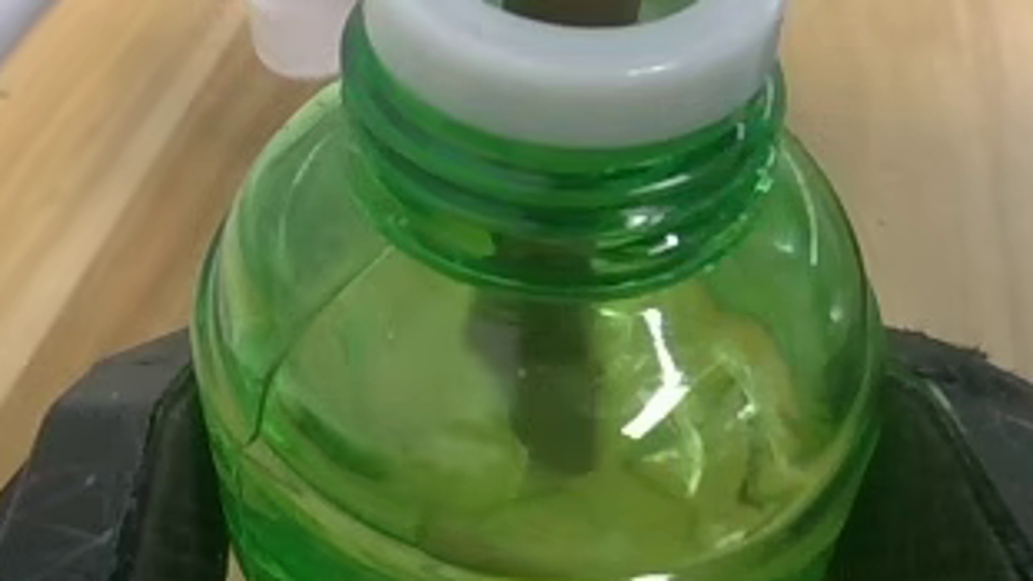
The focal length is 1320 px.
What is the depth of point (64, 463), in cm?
7.3
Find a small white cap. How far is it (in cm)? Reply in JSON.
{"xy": [523, 78], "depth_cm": 5.9}
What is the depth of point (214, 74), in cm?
35.5
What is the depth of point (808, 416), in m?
0.07
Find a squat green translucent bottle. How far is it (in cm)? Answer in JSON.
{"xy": [539, 333], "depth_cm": 6.8}
